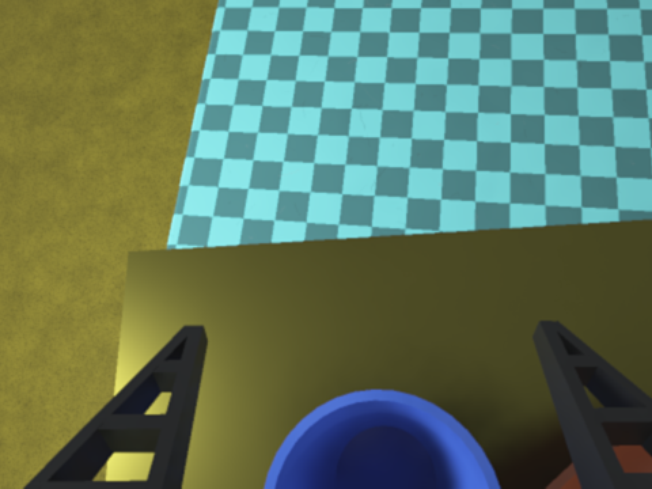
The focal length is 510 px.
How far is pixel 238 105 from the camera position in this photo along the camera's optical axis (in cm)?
28.3

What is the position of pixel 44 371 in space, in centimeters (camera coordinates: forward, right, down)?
(108.7, -59.6, 26.9)

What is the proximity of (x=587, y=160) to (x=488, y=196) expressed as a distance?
52 millimetres

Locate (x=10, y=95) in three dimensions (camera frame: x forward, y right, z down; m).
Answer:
(1.319, -0.810, -0.382)

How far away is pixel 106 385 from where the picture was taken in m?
1.06

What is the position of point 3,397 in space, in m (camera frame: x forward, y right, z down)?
(1.082, -0.678, 0.321)

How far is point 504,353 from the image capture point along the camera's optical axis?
22.6 cm

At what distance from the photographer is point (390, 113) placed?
26.9cm

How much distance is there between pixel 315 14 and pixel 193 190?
12.5 cm

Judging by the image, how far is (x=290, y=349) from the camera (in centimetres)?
23.9

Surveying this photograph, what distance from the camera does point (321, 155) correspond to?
0.27m

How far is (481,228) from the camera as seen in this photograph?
0.24 metres

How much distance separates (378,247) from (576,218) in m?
0.10

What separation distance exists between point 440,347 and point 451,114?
120 mm

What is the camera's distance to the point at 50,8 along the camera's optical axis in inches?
54.75

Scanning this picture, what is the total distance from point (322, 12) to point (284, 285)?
0.532 ft

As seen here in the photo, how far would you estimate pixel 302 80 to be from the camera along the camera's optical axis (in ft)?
0.93
